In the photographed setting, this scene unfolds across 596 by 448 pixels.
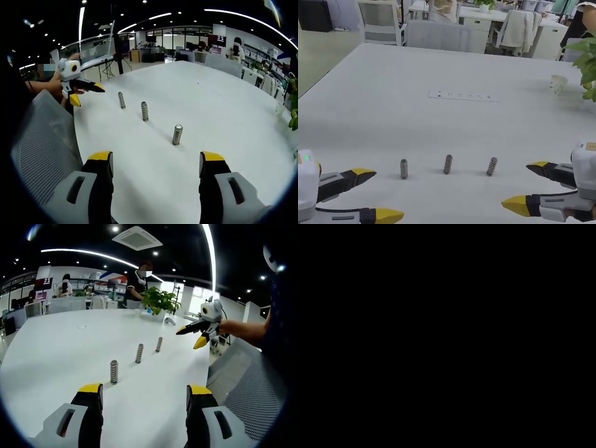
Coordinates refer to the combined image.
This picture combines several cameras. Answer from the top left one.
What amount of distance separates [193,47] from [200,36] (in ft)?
2.596

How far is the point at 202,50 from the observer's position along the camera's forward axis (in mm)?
1901

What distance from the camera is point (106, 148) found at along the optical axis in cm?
20.4

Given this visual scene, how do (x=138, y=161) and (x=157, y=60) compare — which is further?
(x=157, y=60)

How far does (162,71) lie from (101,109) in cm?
50.9

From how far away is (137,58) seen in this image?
487.8 cm

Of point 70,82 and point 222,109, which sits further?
point 222,109

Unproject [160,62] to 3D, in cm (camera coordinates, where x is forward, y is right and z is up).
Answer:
(463.5, 37.8, 242.7)

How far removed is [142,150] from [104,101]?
0.910 ft

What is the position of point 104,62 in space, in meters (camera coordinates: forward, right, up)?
(0.502, -0.296, 0.287)

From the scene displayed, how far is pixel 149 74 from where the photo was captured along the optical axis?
64.0cm

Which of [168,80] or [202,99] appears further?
[168,80]

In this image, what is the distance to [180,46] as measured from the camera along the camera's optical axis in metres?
4.562

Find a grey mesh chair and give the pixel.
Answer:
(42, 139)

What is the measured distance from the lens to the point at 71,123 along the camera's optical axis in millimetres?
285

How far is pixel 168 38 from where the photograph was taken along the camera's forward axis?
15.424 ft

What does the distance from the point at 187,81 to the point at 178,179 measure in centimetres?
48.6

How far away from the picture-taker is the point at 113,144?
213mm
